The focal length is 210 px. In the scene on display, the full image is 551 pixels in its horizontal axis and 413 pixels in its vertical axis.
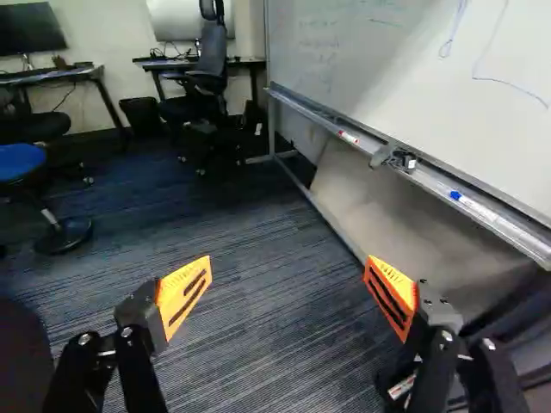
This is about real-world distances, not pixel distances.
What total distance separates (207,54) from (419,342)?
2.153m

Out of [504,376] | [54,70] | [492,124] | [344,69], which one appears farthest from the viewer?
[54,70]

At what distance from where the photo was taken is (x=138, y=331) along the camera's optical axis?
0.104 metres

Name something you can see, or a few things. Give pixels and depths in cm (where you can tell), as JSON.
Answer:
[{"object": "office chair", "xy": [205, 77], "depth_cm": 144.4}, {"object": "blue stool", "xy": [21, 162]}, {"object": "marker tray", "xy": [421, 173], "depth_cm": 64.7}, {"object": "whiteboard", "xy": [362, 64], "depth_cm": 76.6}]

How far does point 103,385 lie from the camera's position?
0.099 m

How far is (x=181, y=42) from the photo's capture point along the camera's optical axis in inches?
90.00

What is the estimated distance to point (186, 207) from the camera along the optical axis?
1557mm

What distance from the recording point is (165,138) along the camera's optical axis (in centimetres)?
253.5

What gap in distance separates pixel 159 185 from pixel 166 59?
1.566 meters

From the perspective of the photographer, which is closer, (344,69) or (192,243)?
(344,69)

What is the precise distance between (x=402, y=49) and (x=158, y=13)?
8.581 ft

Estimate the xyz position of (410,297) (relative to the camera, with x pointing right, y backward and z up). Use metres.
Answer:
(0.079, -0.127, -0.051)

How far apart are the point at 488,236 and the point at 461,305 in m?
0.312

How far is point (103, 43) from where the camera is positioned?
2.048 meters

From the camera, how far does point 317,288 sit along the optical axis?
108.0 cm

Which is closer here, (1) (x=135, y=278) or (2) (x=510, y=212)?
(2) (x=510, y=212)

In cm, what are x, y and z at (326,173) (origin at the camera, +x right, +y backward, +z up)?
(31.0, -146.9, 29.7)

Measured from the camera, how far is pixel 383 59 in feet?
2.226
